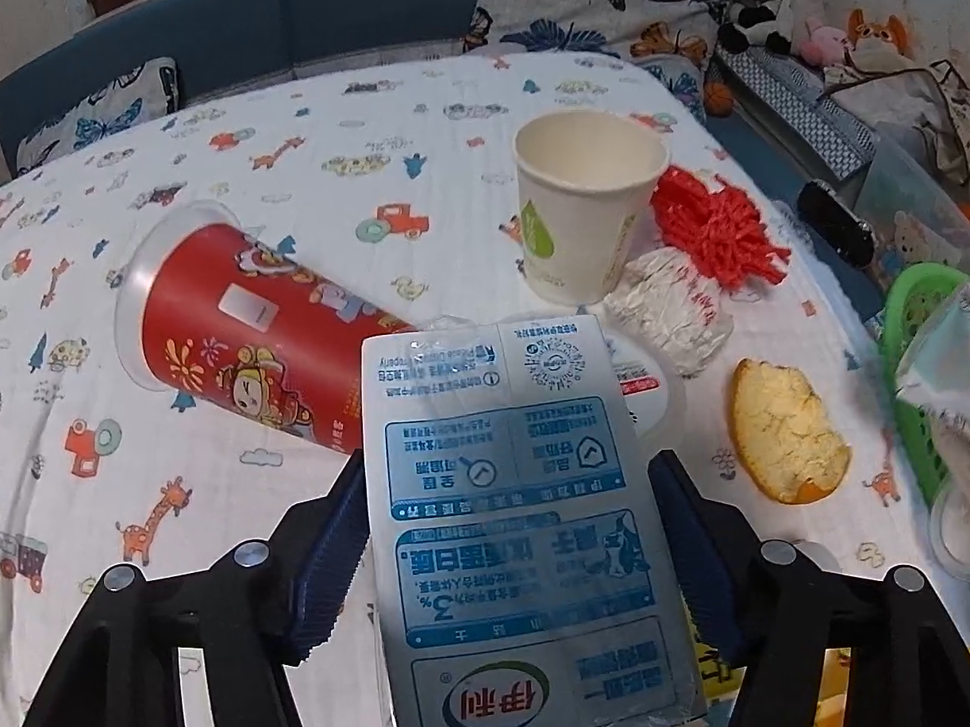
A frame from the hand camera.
Query: what depth is the bread slice near (x=796, y=458) at
Result: 184mm
Query: I'm about to grab the paper cup near (x=589, y=171). How wide is it?
Result: 57mm
